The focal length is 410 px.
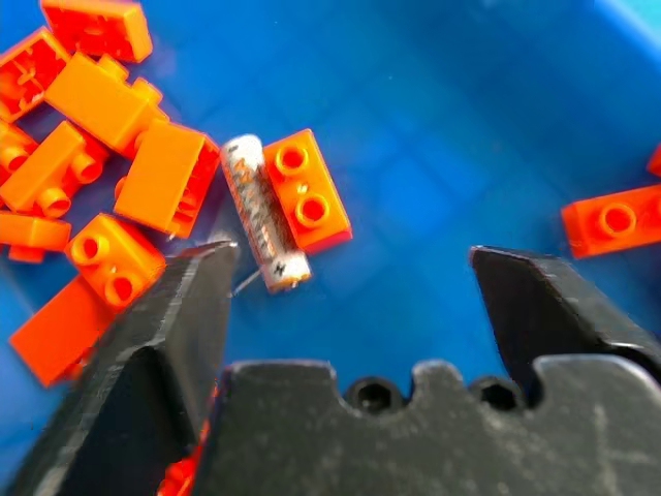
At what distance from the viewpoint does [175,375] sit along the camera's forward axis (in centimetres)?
6.4

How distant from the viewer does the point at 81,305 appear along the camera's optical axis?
0.382 feet

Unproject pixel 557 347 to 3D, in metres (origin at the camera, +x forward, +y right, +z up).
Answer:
(0.070, 0.040, -0.017)

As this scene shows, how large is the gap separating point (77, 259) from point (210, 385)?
0.060 meters

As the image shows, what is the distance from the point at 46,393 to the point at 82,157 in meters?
0.073

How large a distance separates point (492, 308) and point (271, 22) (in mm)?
119

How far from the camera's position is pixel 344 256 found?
12.7 centimetres

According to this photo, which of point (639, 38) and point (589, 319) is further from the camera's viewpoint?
point (639, 38)

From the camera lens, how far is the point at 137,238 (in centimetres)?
12.3

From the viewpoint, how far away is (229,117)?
0.138 m

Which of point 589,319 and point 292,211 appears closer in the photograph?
point 589,319

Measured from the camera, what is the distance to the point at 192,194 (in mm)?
124

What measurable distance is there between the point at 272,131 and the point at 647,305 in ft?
0.414

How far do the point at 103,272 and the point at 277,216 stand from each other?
51 millimetres

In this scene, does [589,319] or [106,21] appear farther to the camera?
[106,21]

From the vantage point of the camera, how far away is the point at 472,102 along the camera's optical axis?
131 mm

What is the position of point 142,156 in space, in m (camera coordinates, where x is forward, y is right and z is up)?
(0.121, -0.055, 0.027)

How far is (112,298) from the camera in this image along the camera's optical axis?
110 millimetres

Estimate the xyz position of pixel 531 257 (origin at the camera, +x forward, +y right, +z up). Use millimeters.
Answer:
(80, 41, -2)

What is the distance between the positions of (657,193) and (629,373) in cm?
8.2

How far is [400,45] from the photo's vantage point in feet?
0.447
